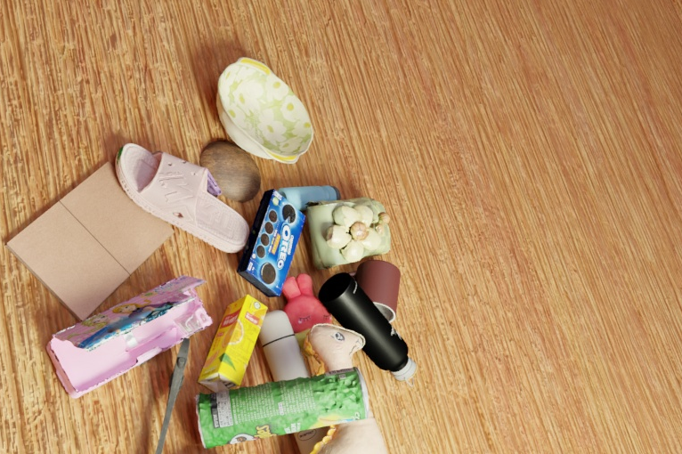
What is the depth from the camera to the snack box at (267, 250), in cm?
126.2
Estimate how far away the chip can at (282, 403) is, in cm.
107.9
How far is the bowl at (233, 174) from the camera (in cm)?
131.2
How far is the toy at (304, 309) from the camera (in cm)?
125.9
